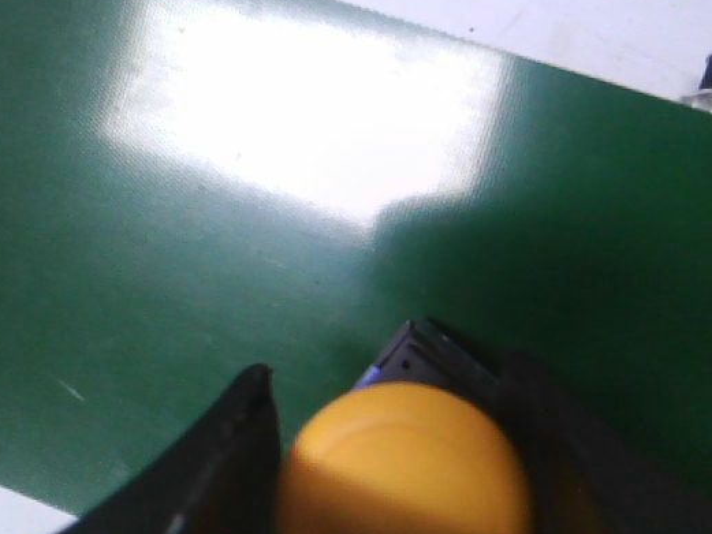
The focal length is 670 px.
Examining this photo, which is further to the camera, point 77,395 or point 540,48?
point 540,48

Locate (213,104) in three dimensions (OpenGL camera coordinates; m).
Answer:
(-0.037, 0.043, -0.177)

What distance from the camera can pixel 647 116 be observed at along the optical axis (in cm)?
16.2

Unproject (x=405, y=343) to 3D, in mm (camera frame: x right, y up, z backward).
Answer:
(12, -18, -164)

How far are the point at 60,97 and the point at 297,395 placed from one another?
102 millimetres

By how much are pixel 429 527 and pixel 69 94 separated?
15.0cm

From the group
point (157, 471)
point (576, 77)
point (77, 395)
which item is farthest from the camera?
point (77, 395)

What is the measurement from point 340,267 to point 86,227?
0.07 meters

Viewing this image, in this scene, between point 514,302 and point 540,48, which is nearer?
point 514,302

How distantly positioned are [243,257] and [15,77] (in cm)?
8.1

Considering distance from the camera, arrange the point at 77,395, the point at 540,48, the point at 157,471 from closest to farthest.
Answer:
the point at 157,471, the point at 77,395, the point at 540,48

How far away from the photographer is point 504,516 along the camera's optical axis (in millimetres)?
91

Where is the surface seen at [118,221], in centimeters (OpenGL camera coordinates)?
(-6.3, 1.2, -18.2)

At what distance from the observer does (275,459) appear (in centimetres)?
9.8

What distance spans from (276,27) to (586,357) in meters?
0.12

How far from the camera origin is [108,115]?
0.594 ft

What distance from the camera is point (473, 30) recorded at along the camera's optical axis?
0.24 meters

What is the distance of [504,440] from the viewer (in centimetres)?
9.4

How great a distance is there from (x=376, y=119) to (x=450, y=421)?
0.310ft

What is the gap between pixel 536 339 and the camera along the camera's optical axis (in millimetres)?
168

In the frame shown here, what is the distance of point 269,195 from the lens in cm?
17.6

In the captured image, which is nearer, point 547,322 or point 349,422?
point 349,422

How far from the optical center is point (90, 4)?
0.591ft
